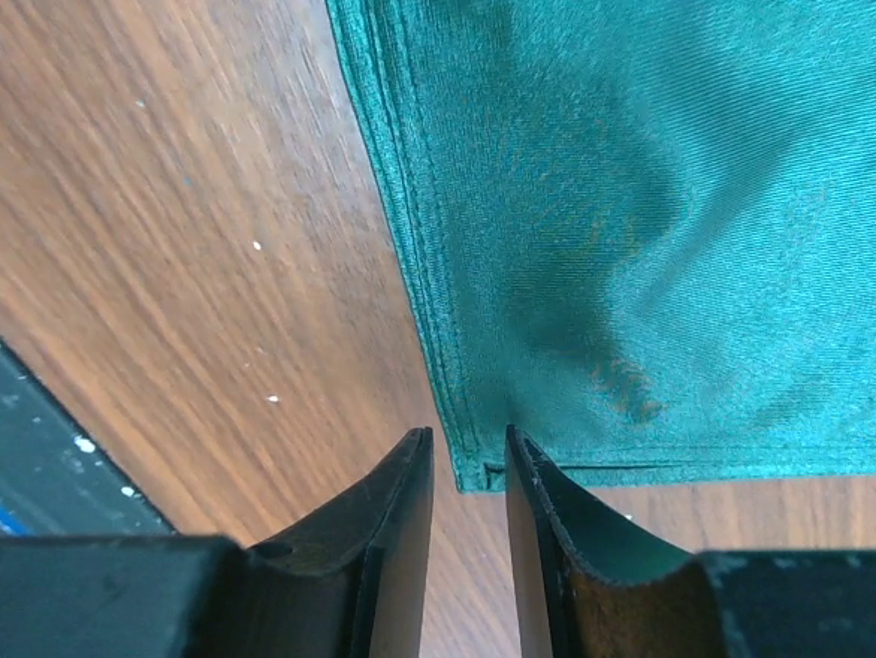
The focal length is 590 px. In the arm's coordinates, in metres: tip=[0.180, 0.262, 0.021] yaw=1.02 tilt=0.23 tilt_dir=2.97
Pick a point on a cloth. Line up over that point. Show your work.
Cloth: at (661, 208)
Going straight down, the gripper lands at: (470, 410)
Error right in the image ≈ 0.038 m
Error up in the image ≈ 0.060 m
Image right, in the arm's axes = (cos(yaw), sin(yaw)) = (cos(1.02), sin(1.02)) = (0.523, 0.852)
Image up, in the arm's axes = (-sin(yaw), cos(yaw)) = (-0.852, 0.523)
Move = error right × image right + error up × image up = 0.038 × (0.523, 0.852) + 0.060 × (-0.852, 0.523) = (-0.031, 0.064) m
Goal = tip + move = (0.180, 0.262) + (-0.031, 0.064) = (0.149, 0.326) m
Distance to move = √((-0.031)² + 0.064²) = 0.071 m
Lined up before the move (within 0.02 m)? 0.071 ≥ 0.02, so no
